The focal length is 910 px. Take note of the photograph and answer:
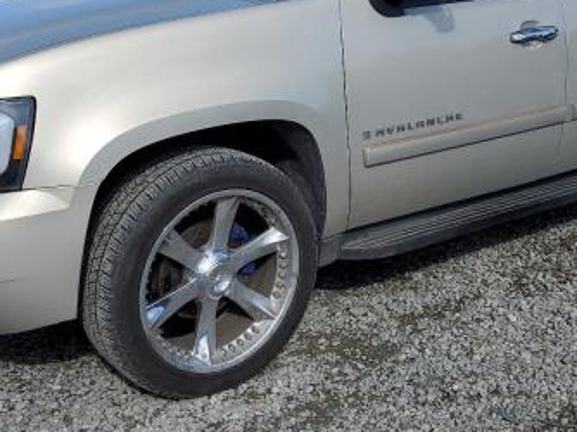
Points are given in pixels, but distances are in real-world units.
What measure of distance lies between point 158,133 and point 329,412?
41.7 inches

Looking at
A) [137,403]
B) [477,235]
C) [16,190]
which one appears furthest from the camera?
[477,235]

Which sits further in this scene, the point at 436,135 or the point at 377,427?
the point at 436,135

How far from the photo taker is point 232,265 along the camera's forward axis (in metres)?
3.08

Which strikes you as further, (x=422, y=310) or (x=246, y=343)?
(x=422, y=310)

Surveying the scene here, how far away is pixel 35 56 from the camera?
2.63 metres

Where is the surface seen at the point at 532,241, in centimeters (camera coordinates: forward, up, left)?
(459, -13, -124)

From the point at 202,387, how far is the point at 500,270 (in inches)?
68.2

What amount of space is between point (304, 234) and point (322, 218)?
0.20 m

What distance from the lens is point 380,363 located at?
3.32 meters

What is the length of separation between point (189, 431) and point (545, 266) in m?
2.07

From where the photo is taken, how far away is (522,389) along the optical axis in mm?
3124

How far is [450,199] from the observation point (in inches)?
146

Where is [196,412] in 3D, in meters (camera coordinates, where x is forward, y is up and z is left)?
(3.02, -0.64, 0.30)

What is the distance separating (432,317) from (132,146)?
156 centimetres

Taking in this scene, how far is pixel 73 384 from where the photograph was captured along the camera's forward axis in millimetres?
3207

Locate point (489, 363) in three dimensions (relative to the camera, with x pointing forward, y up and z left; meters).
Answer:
(3.31, -0.53, -0.73)

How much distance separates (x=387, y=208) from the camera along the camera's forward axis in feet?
11.5

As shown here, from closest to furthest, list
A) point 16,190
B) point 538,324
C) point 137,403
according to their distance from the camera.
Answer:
point 16,190 < point 137,403 < point 538,324

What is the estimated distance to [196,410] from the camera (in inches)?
119

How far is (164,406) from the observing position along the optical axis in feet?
10.0

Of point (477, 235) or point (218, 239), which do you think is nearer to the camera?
point (218, 239)

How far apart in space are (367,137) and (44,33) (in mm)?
1184
